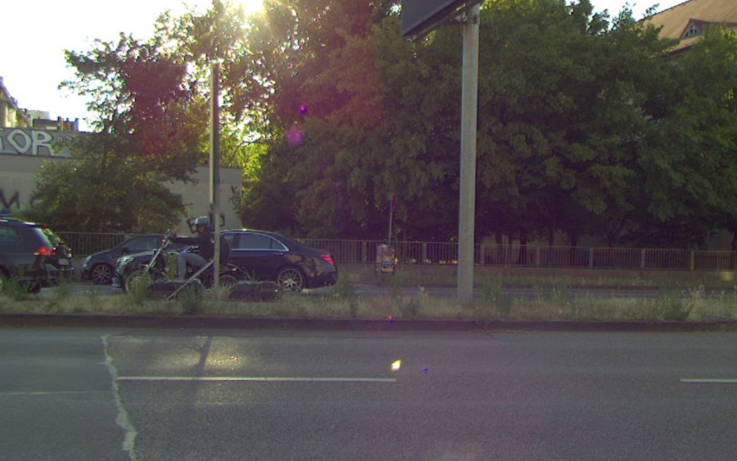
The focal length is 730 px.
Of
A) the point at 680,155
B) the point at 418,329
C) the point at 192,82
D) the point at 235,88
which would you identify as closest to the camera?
the point at 418,329

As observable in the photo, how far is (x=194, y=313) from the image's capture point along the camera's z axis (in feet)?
32.8

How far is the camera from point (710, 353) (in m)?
8.96

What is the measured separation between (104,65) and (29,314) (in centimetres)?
1885

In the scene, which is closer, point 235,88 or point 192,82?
point 235,88

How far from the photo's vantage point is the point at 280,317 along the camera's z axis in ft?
33.4

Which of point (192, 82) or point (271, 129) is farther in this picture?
point (192, 82)

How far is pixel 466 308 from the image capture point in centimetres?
1099

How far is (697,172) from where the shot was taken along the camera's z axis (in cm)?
2788

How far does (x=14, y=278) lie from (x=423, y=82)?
18.4 m

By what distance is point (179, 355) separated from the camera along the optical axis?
7.78m

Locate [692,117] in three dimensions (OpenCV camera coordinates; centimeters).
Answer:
(1238, -417, 2816)

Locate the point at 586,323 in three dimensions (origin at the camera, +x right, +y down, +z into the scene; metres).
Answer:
(3.29, 1.35, 11.10)

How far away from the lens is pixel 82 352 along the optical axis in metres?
7.67

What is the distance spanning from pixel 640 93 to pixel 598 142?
8.49 feet

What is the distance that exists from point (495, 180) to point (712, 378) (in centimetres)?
2108

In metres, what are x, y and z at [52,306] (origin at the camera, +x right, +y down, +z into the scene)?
(-4.29, 1.00, 9.84)

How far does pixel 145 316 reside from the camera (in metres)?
9.88

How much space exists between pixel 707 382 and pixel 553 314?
3.88 m

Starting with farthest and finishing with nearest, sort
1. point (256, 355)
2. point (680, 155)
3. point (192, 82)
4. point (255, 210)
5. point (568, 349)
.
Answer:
1. point (192, 82)
2. point (255, 210)
3. point (680, 155)
4. point (568, 349)
5. point (256, 355)

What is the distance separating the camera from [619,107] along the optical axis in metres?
27.4

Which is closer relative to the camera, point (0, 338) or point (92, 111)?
point (0, 338)

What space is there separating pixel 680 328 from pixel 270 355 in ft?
21.4
